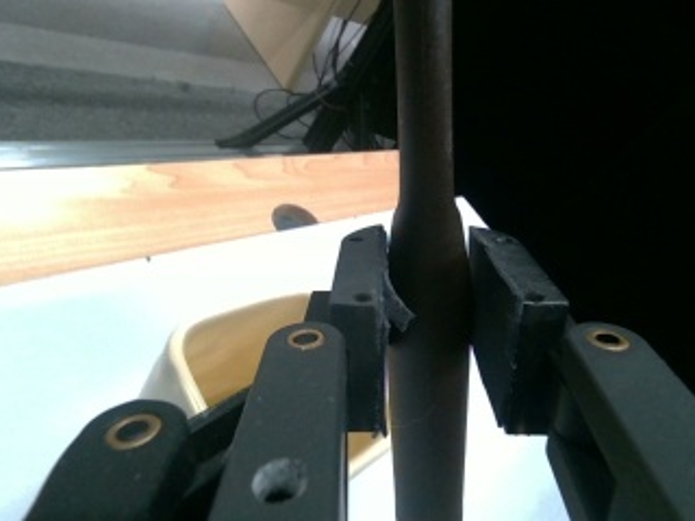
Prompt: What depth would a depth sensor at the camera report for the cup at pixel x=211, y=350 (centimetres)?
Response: 20.9 centimetres

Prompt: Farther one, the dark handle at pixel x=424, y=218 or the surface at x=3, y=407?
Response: The surface at x=3, y=407

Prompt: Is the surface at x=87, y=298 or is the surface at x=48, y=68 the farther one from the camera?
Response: The surface at x=48, y=68

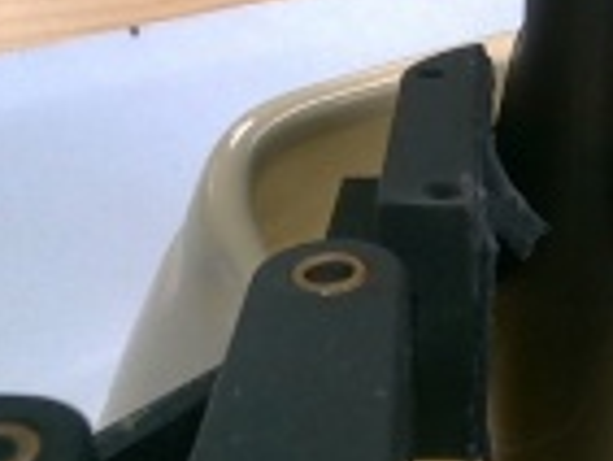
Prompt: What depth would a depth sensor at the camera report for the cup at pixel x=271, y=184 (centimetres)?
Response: 11.7 centimetres

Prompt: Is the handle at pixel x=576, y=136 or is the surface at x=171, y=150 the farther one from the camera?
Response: The surface at x=171, y=150

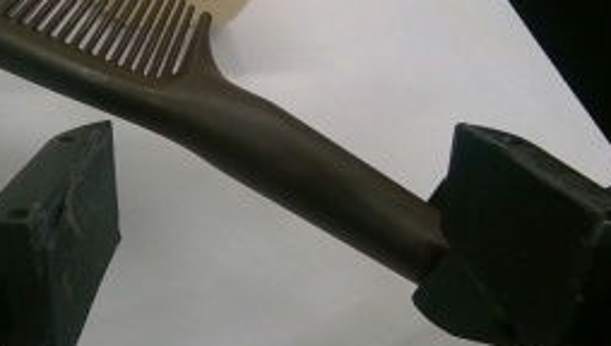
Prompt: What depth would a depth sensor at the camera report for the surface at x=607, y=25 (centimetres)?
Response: 110.2 centimetres

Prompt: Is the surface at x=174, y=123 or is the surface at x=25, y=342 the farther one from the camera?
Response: The surface at x=174, y=123

